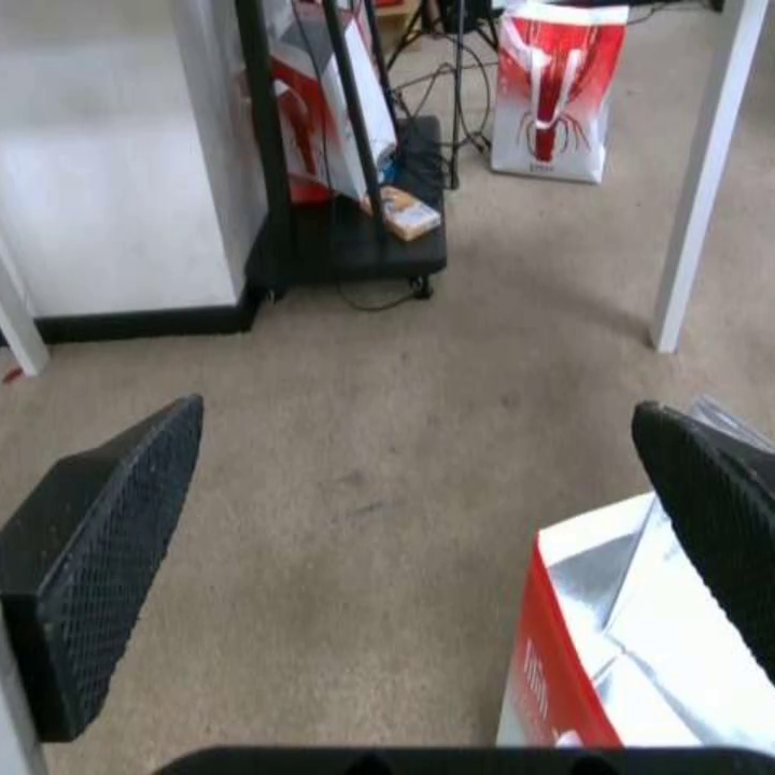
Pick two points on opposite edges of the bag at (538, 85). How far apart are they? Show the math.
Physical size ≈ 26.1 cm
Edge pixels: (498, 81), (607, 94)
Size in pixels = √((607 − 498)² + (94 − 81)²) = 110 px
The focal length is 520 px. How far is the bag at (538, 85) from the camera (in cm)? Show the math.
Depth = focal length × physical size / size in pixels = 520 × 26.1 / 110 = 123.4 cm
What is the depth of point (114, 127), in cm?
88.9
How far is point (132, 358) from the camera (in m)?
1.051
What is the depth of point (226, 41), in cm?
100.1
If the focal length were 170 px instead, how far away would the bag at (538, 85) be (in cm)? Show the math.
Depth = focal length × physical size / size in pixels = 170 × 26.1 / 110 = 40.3 cm
